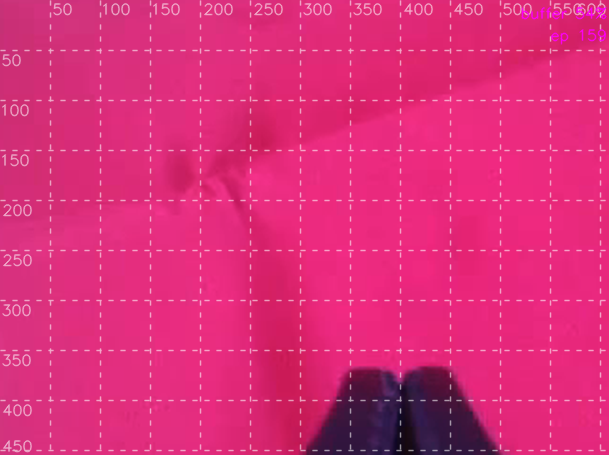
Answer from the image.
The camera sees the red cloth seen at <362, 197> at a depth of 0.356 m.
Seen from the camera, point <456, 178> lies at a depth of 0.350 m.
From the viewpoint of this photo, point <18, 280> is 0.360 m away.
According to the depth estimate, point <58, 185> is 0.371 m from the camera.
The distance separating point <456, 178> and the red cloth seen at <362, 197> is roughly 0.037 m.
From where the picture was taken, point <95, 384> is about 0.353 m away.
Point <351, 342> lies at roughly 0.344 m from the camera.
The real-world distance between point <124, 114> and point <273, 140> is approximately 0.061 m.
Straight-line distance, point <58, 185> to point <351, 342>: 0.129 m.
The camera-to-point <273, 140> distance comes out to 0.368 m.
